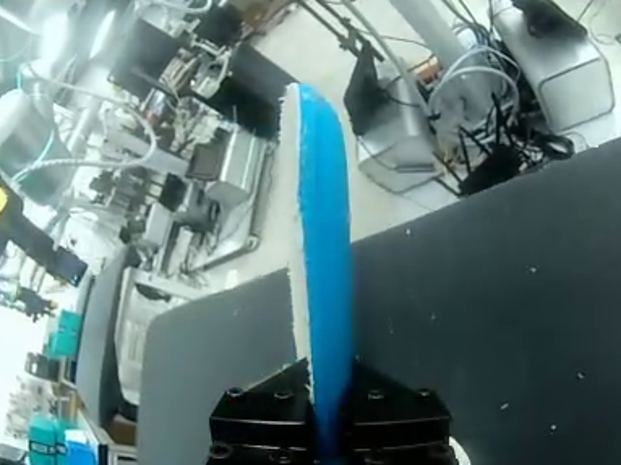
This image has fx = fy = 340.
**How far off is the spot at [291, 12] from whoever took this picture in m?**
3.20m

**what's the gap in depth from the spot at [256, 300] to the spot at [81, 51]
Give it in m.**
2.83m

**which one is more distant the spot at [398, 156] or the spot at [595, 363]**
the spot at [398, 156]

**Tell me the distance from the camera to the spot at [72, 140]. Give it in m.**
1.33m

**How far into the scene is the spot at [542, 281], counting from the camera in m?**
0.16m

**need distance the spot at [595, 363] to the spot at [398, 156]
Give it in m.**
0.88m

